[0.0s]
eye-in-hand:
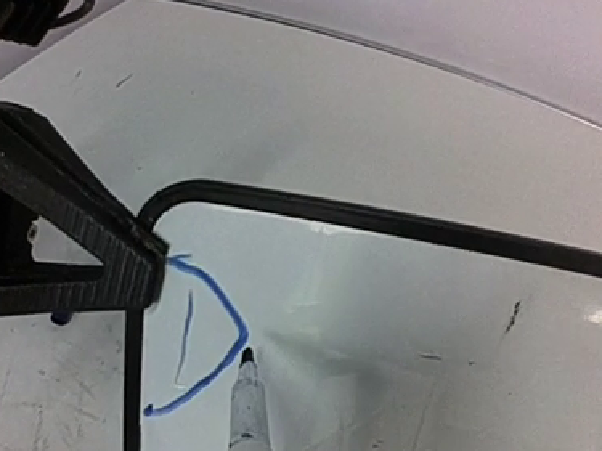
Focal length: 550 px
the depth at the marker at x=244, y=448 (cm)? 10.5 centimetres
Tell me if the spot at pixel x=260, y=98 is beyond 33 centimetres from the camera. Yes
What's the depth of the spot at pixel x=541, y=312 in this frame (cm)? 13.3 centimetres
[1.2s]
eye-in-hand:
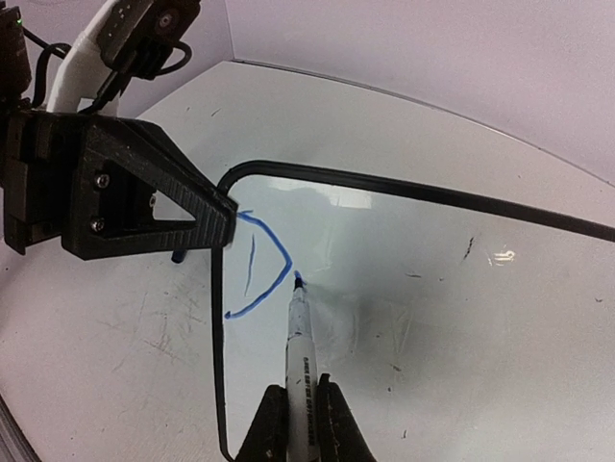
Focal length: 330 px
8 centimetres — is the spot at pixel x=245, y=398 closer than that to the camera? No
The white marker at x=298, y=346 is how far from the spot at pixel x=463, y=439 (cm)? 12.3 centimetres
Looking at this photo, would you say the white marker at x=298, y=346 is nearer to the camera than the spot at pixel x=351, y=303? Yes
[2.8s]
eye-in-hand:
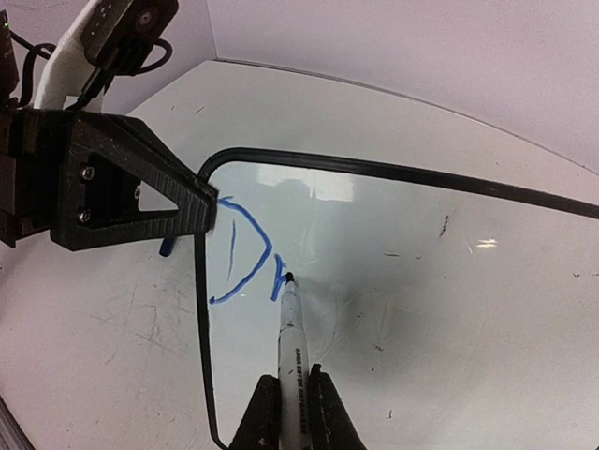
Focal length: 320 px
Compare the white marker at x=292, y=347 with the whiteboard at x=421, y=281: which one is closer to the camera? The white marker
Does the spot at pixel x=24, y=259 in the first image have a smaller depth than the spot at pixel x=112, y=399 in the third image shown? Yes
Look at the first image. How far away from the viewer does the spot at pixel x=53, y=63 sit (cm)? 58.8 centimetres
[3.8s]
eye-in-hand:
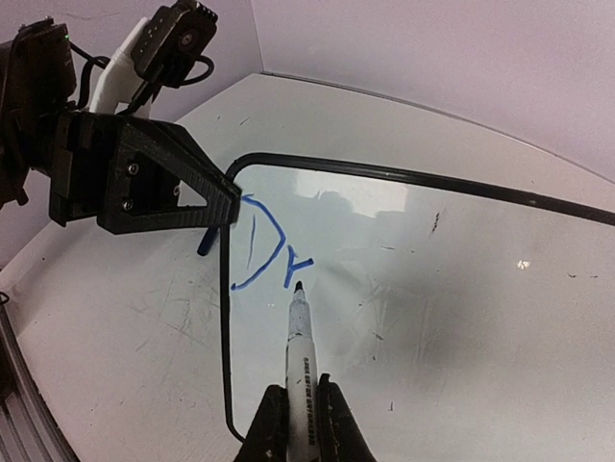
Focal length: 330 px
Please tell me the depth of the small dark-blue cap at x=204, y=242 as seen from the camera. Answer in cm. 38.5 centimetres
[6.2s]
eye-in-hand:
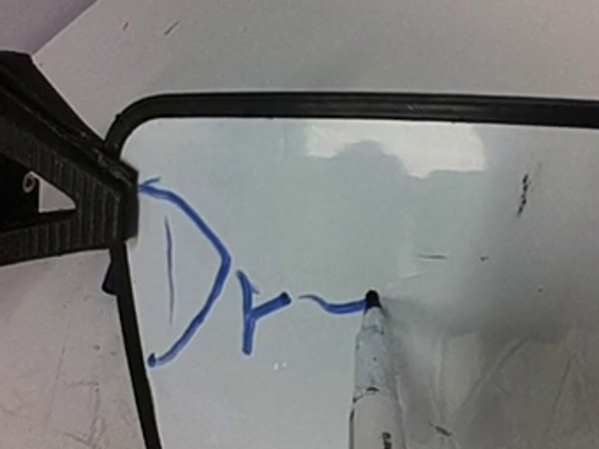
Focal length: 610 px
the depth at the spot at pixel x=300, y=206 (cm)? 14.1 centimetres
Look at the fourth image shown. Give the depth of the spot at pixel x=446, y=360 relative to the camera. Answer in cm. 14.7 centimetres
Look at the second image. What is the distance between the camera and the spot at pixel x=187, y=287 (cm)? 32.2 centimetres
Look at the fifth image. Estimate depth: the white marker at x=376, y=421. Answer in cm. 10.3 centimetres
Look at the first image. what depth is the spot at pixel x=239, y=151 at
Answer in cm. 46.8 centimetres
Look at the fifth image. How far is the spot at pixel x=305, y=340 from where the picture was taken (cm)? 15.2 centimetres
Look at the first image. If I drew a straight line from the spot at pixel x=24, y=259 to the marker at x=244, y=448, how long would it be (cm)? 11.4 centimetres
